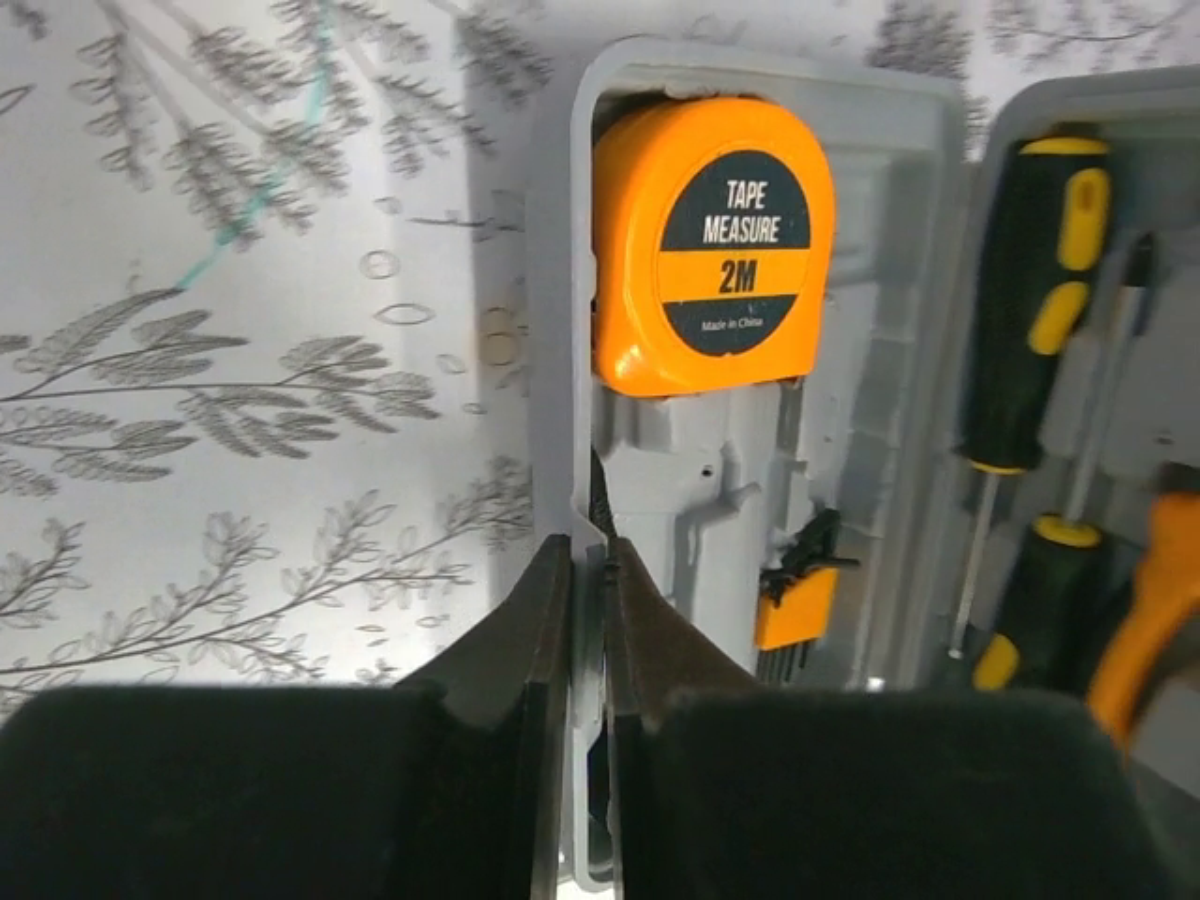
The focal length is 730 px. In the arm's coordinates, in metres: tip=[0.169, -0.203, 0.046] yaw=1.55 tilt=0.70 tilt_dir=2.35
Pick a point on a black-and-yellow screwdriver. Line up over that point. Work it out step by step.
Black-and-yellow screwdriver: pixel (1047, 225)
Going straight down, the gripper lands at: (512, 485)
Offset right in the picture ≈ 0.131 m
Offset up in the picture ≈ 0.060 m
Picture right, in the arm's axes = (cos(yaw), sin(yaw)) = (cos(1.55), sin(1.55)) = (0.021, 1.000)
Picture up, in the arm's axes = (-sin(yaw), cos(yaw)) = (-1.000, 0.021)
Move = offset right * picture right + offset up * picture up = 0.131 * (0.021, 1.000) + 0.060 * (-1.000, 0.021) = (-0.057, 0.132) m
Target = tip + move = (0.169, -0.203) + (-0.057, 0.132) = (0.112, -0.071) m
Length of the move = sqrt((-0.057)^2 + 0.132^2) = 0.144 m
Lined up to begin with (within 0.02 m)? 0.144 >= 0.02, so no
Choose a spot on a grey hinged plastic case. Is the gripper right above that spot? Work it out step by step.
Grey hinged plastic case: pixel (726, 469)
Going straight down, the gripper lands at: (512, 485)
Offset right in the picture ≈ 0.059 m
Offset up in the picture ≈ -0.005 m, after correcting for the viewing angle (in raw pixels, the point is above the landing spot)
Picture right, in the arm's axes = (cos(yaw), sin(yaw)) = (cos(1.55), sin(1.55)) = (0.021, 1.000)
Picture up, in the arm's axes = (-sin(yaw), cos(yaw)) = (-1.000, 0.021)
Move = offset right * picture right + offset up * picture up = 0.059 * (0.021, 1.000) + (-0.005) * (-1.000, 0.021) = (0.006, 0.059) m
Target = tip + move = (0.169, -0.203) + (0.006, 0.059) = (0.175, -0.144) m
Length of the move = sqrt(0.006^2 + 0.059^2) = 0.059 m
Lined up (within 0.02 m)? 0.059 >= 0.02, so no
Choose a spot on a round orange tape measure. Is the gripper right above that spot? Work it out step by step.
Round orange tape measure: pixel (715, 188)
Going straight down, the gripper lands at: (512, 485)
Offset right in the picture ≈ 0.030 m
Offset up in the picture ≈ 0.069 m
Picture right, in the arm's axes = (cos(yaw), sin(yaw)) = (cos(1.55), sin(1.55)) = (0.021, 1.000)
Picture up, in the arm's axes = (-sin(yaw), cos(yaw)) = (-1.000, 0.021)
Move = offset right * picture right + offset up * picture up = 0.030 * (0.021, 1.000) + 0.069 * (-1.000, 0.021) = (-0.068, 0.031) m
Target = tip + move = (0.169, -0.203) + (-0.068, 0.031) = (0.101, -0.172) m
Length of the move = sqrt((-0.068)^2 + 0.031^2) = 0.075 m
Lined up (within 0.02 m)? 0.075 >= 0.02, so no
